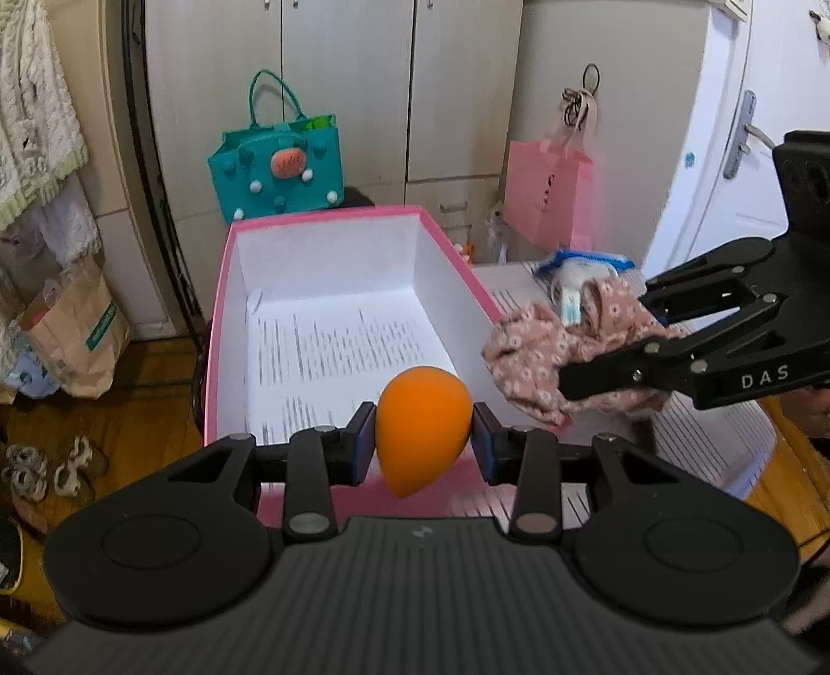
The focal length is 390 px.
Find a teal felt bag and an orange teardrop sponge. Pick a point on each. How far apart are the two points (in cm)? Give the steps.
Teal felt bag: pixel (286, 167), depth ≈ 76.0 cm
Orange teardrop sponge: pixel (425, 408), depth ≈ 13.6 cm
Gap in the image plane ≈ 46.5 cm
Depth gap = 76.0 − 13.6 = 62.4 cm
Total distance = √(gap in the image plane² + depth gap²) = √(46.5² + 62.4²) = 77.8 cm
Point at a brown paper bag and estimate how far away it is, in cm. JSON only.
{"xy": [91, 338], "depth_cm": 80.1}
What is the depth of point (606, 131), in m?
0.772
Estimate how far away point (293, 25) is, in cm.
71.8
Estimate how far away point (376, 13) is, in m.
0.771
